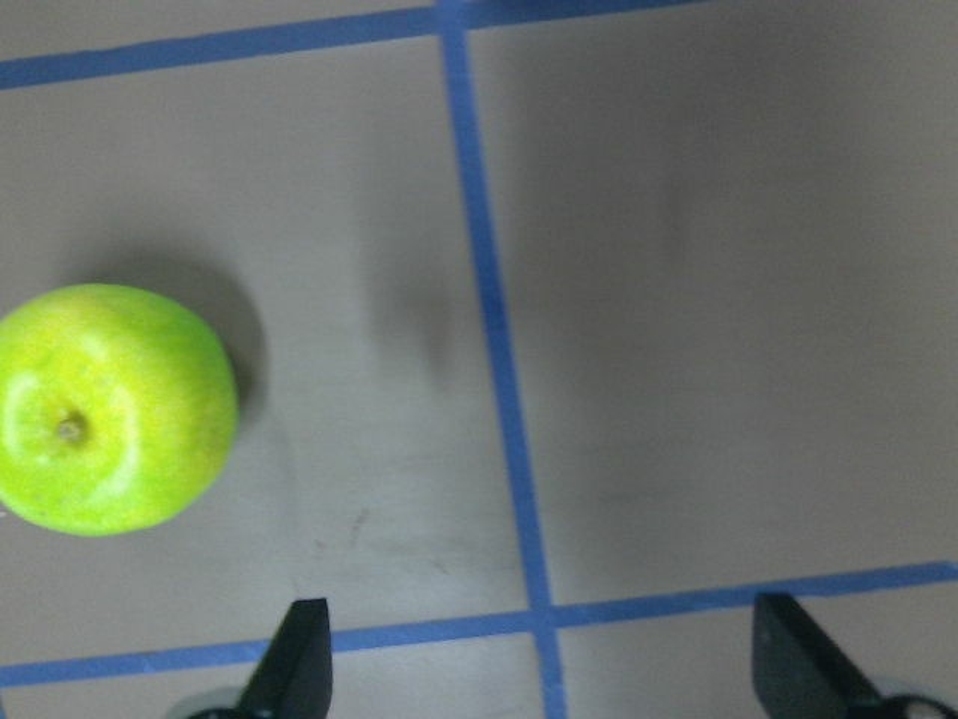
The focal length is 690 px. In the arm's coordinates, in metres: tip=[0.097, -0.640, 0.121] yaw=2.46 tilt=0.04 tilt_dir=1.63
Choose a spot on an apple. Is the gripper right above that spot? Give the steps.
Apple: at (117, 385)
Where the gripper would land: (507, 460)
Error right in the image ≈ -0.123 m
Error up in the image ≈ 0.044 m
Image right, in the arm's axes = (cos(yaw), sin(yaw)) = (cos(2.46), sin(2.46)) = (-0.777, 0.630)
Image up, in the arm's axes = (-sin(yaw), cos(yaw)) = (-0.630, -0.777)
Move = error right × image right + error up × image up = -0.123 × (-0.777, 0.630) + 0.044 × (-0.630, -0.777) = (0.068, -0.112) m
New position = tip + move = (0.097, -0.640) + (0.068, -0.112) = (0.165, -0.752) m
Length of the move = √(0.068² + (-0.112)²) = 0.131 m
Lined up (within 0.02 m)? 0.131 ≥ 0.02, so no
